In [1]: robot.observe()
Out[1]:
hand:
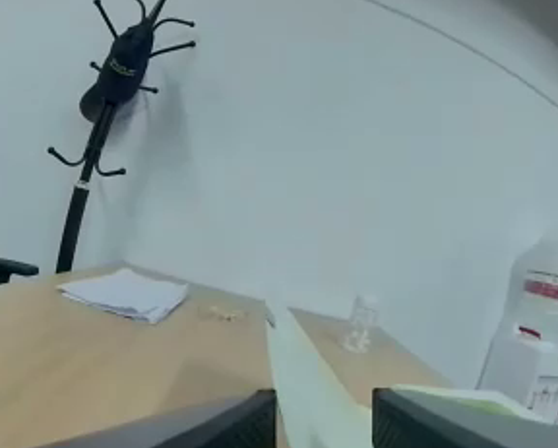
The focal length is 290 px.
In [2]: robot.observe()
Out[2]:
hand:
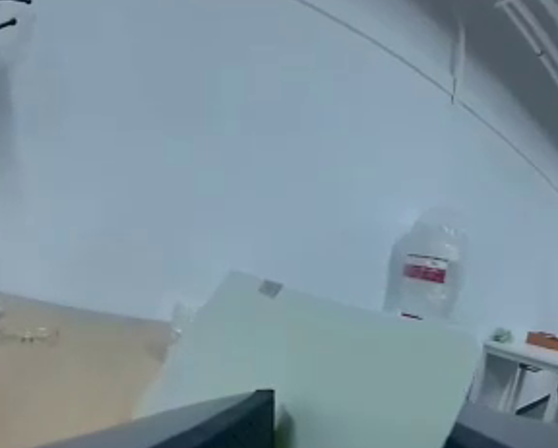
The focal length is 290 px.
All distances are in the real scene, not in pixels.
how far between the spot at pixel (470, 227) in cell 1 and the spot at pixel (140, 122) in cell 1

136.2 cm

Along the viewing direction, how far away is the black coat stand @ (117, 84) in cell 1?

81.3 cm

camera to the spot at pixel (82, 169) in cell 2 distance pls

83.5 cm

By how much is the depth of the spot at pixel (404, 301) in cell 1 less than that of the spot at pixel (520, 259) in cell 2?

59.6 cm

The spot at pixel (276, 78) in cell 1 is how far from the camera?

107.0 cm

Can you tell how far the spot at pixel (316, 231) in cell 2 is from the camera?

109.6 cm

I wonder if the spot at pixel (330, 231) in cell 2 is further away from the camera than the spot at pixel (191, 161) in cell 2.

yes

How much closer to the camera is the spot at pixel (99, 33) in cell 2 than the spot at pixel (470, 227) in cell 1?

21.8 cm

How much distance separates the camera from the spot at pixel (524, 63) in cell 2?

184.5 cm

